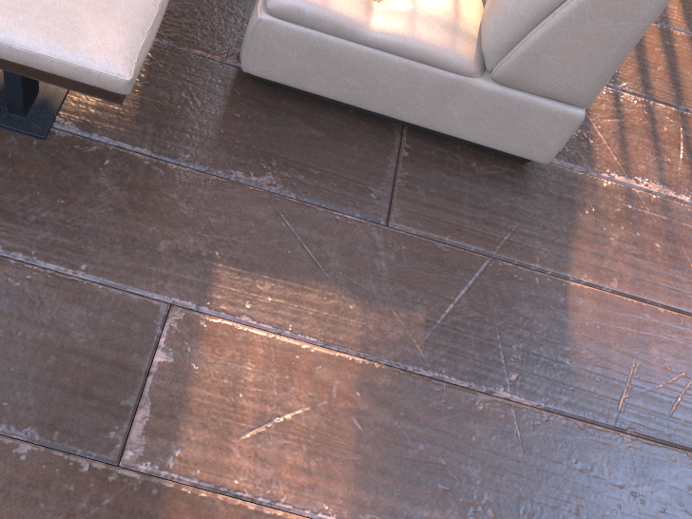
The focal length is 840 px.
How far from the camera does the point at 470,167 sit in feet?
6.60

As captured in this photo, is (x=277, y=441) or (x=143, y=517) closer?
(x=143, y=517)

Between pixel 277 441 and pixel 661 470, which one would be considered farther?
pixel 661 470

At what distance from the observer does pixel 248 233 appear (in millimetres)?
1765

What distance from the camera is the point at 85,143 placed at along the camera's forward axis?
1.76 m

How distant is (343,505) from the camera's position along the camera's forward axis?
5.10ft

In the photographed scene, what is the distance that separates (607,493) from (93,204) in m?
1.16

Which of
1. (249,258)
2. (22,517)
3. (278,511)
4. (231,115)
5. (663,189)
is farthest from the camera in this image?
(663,189)

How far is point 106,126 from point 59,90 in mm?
135

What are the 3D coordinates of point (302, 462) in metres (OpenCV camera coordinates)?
(-0.08, 0.37, 1.57)

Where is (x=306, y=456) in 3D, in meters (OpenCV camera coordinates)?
(-0.07, 0.36, 1.58)

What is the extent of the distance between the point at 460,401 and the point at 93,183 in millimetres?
868

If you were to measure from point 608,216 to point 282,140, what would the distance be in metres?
0.81

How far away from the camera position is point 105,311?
63.0 inches

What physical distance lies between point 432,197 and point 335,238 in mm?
273

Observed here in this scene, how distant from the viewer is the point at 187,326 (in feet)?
5.36

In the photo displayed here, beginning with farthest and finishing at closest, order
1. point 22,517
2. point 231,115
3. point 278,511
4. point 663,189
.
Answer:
1. point 663,189
2. point 231,115
3. point 278,511
4. point 22,517

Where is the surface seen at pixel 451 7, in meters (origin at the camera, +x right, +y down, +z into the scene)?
(0.23, -0.55, 1.80)

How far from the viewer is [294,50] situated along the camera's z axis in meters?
1.81

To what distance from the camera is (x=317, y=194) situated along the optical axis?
1.86 meters

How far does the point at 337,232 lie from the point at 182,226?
33cm

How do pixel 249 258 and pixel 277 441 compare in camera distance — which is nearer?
pixel 277 441

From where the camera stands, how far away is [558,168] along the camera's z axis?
2084 mm
